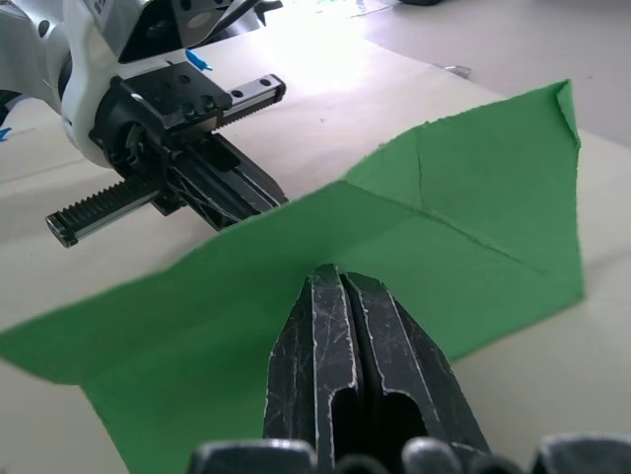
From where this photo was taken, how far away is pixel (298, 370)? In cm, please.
6.1
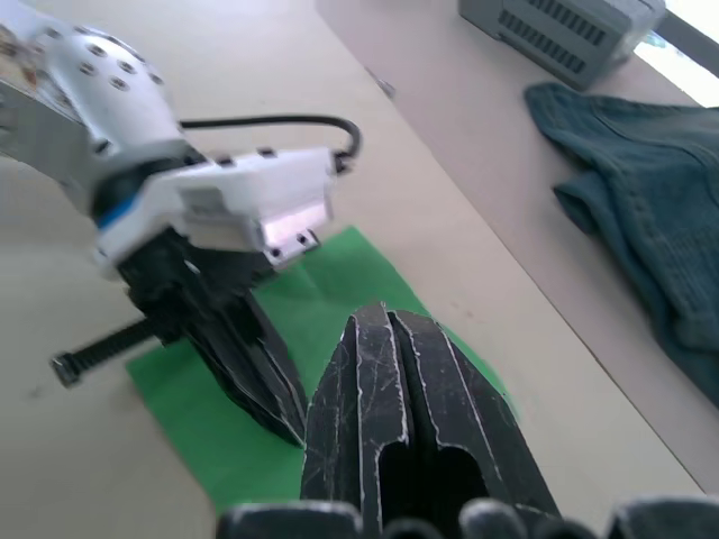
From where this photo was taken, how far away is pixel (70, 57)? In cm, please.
18.5
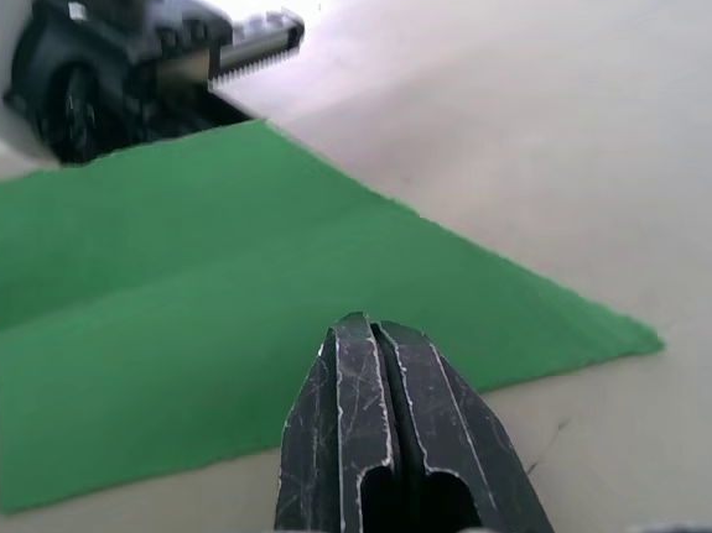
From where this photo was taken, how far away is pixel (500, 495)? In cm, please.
5.6
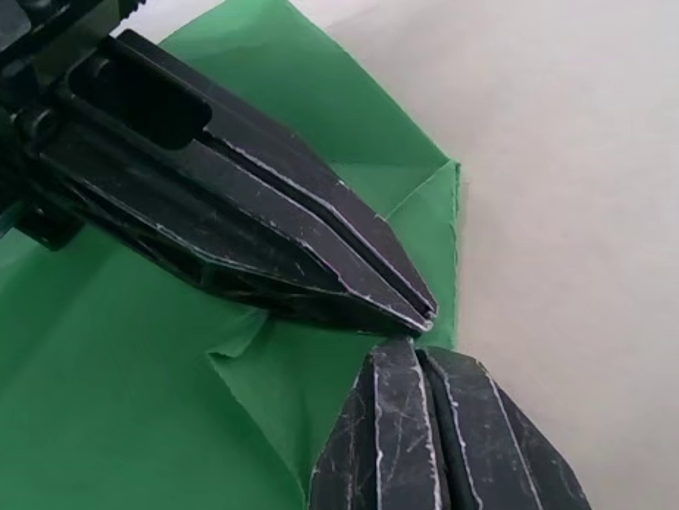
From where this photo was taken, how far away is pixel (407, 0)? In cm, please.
18.6
